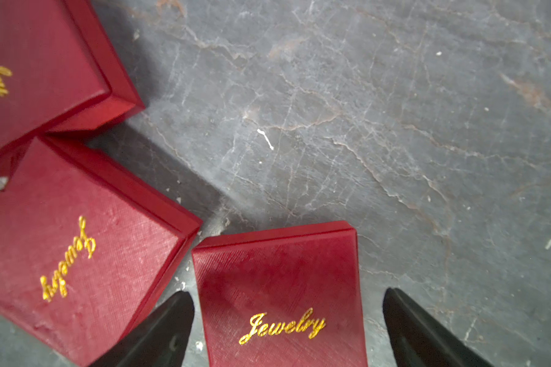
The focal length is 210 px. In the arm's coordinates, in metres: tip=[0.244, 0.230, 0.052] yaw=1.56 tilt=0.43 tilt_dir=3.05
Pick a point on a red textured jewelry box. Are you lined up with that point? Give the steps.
Red textured jewelry box: pixel (278, 279)
Spot straight below the gripper: (288, 290)
Offset right in the picture ≈ -0.005 m
Offset up in the picture ≈ 0.005 m
Picture right, in the arm's axes = (cos(yaw), sin(yaw)) = (cos(1.56), sin(1.56)) = (0.011, 1.000)
Picture up, in the arm's axes = (-sin(yaw), cos(yaw)) = (-1.000, 0.011)
Move = offset right * picture right + offset up * picture up = -0.005 * (0.011, 1.000) + 0.005 * (-1.000, 0.011) = (-0.005, -0.005) m
Target = tip + move = (0.244, 0.230) + (-0.005, -0.005) = (0.239, 0.225) m
Length of the move = sqrt((-0.005)^2 + (-0.005)^2) = 0.007 m
Lined up (within 0.02 m)? 0.007 < 0.02, so yes
